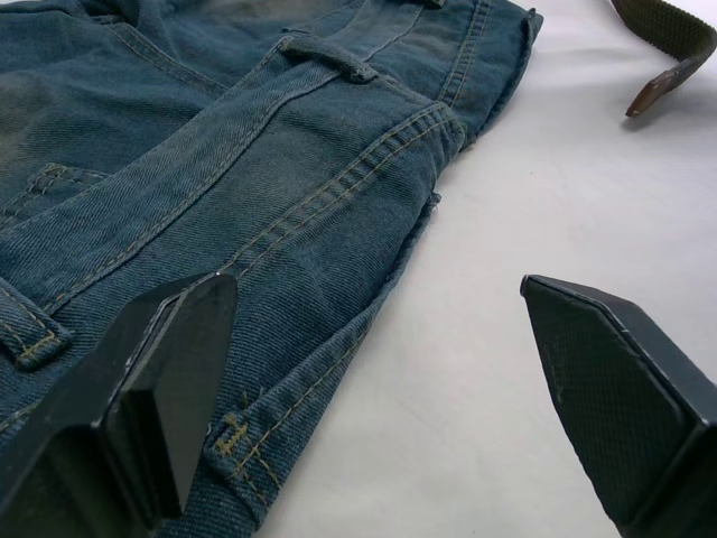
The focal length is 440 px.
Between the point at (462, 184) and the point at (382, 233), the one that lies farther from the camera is the point at (462, 184).
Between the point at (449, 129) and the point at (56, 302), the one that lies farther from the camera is the point at (449, 129).
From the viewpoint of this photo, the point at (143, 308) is 71mm away.
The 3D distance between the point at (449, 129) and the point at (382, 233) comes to 79mm.
